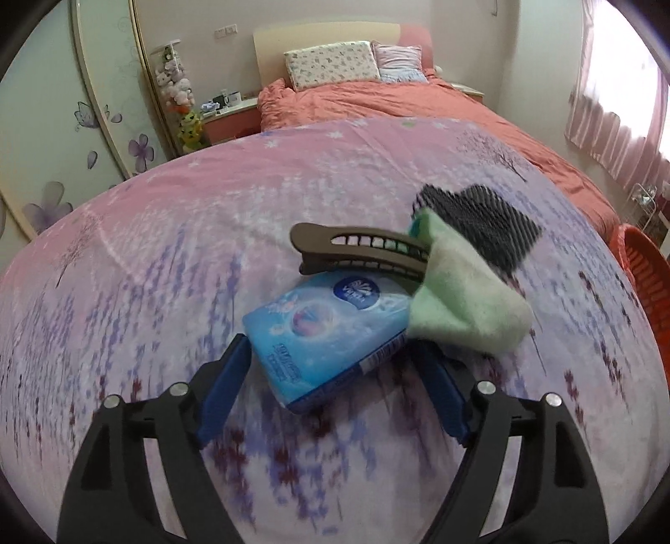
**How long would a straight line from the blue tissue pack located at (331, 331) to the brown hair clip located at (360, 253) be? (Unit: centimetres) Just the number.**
3.9

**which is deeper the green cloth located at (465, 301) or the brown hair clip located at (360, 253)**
brown hair clip

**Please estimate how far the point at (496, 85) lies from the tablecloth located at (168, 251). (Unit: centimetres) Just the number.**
322.5

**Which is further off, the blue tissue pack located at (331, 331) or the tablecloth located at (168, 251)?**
tablecloth

